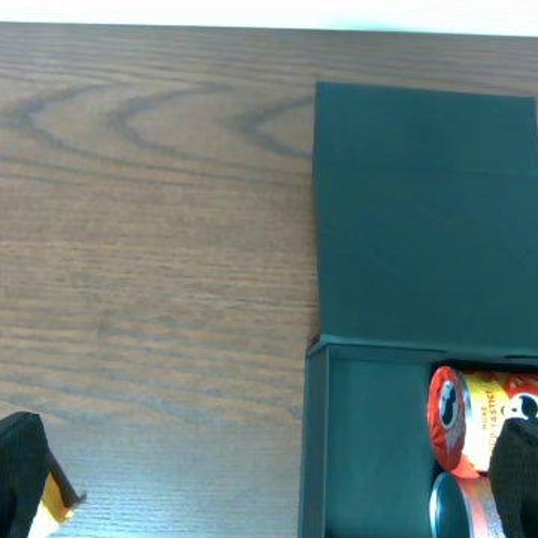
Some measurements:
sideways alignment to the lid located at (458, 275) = 133 mm right
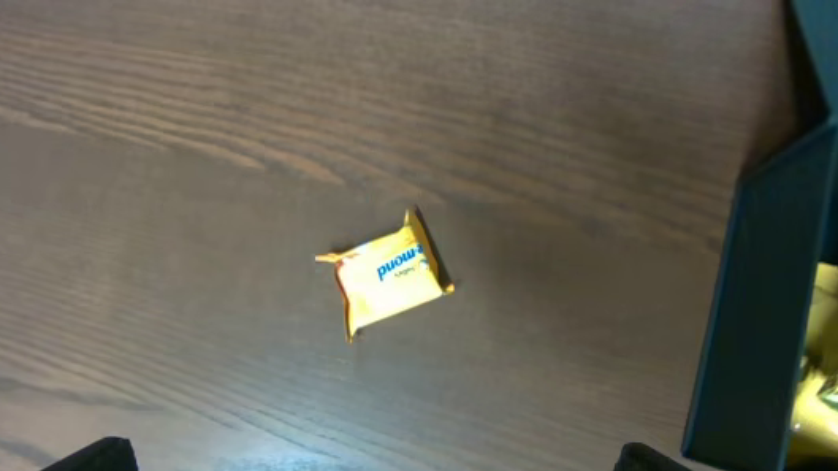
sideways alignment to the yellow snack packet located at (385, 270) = 10 mm right
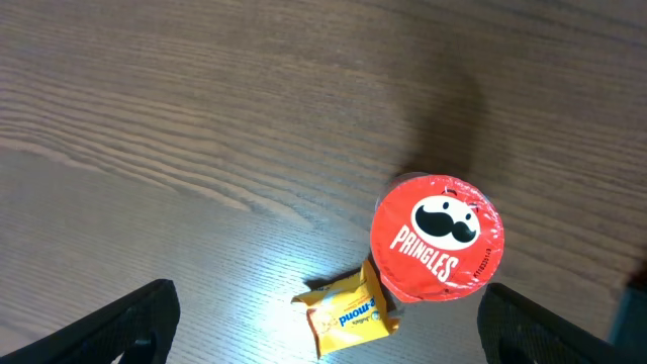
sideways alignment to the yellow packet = 18 mm right
